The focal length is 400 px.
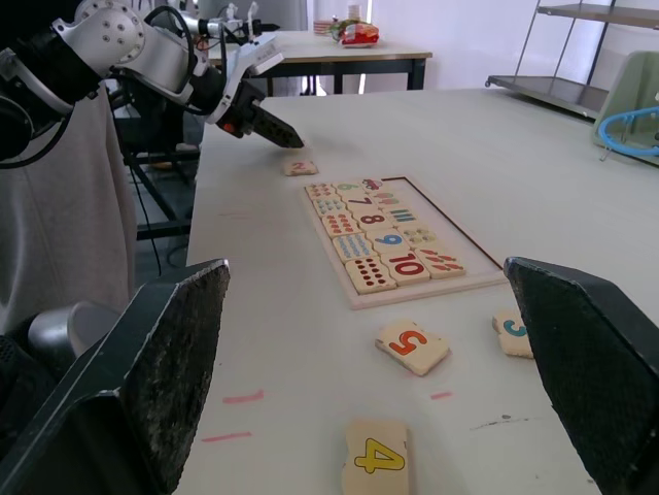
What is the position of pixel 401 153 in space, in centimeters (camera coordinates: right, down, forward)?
(9.3, -11.9, 50.9)

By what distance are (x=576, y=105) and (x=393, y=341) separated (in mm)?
632

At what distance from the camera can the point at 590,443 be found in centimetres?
7.1

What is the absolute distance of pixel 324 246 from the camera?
32.0 cm

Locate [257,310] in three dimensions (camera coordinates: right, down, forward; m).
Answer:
(-0.045, 0.041, 0.258)

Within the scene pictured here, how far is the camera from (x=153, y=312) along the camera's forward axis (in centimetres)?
6.6

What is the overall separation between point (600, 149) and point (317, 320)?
0.492m

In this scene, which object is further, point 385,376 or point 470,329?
point 470,329

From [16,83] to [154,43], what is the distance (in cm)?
12.3

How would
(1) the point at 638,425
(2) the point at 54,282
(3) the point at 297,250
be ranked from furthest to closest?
1. (2) the point at 54,282
2. (3) the point at 297,250
3. (1) the point at 638,425

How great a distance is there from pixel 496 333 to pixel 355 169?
276 millimetres

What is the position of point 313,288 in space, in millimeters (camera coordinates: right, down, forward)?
(-10, 28, 278)

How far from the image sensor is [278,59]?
0.467 metres

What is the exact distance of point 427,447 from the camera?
0.178 metres

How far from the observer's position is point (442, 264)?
0.292 meters

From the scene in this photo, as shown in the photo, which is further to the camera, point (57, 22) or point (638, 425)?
point (57, 22)

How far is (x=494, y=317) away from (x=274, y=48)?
1.252 ft

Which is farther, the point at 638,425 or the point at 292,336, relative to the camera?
the point at 292,336

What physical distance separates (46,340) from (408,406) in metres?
0.370

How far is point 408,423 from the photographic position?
0.619 feet

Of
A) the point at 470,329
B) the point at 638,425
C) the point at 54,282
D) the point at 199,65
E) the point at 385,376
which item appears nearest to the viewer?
the point at 638,425

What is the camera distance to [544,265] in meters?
0.087

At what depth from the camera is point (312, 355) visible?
0.741ft
